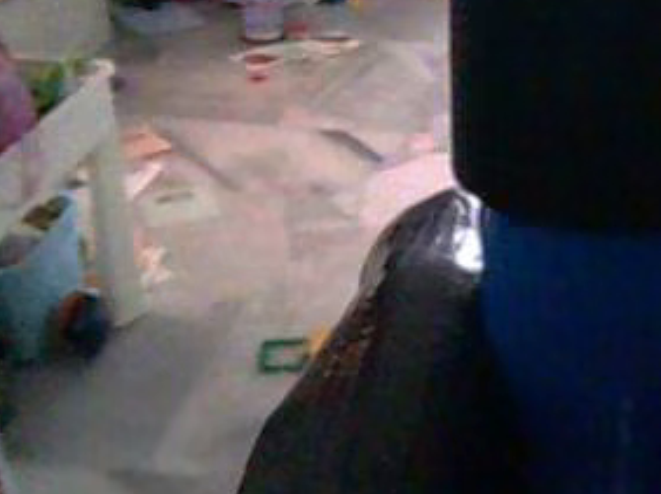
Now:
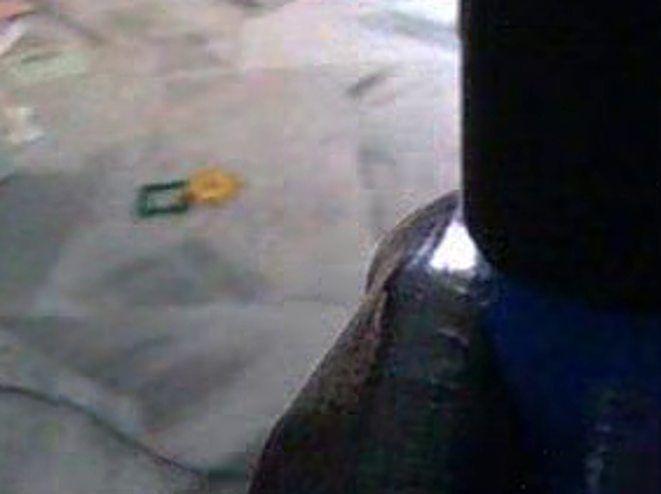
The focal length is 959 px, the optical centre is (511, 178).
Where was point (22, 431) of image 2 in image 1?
out of view
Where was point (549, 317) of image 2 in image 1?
on the gripper
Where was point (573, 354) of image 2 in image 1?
on the gripper
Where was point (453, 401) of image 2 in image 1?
on the gripper
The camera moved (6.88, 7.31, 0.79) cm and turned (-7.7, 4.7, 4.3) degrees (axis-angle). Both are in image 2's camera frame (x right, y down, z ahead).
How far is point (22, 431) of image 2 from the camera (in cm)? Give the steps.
In image 1: out of view, so can't triangulate
Depth ~ 106.1 cm
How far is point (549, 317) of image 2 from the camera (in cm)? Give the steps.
In image 1: it moves with the camera, so can't triangulate
Depth ~ 6.4 cm
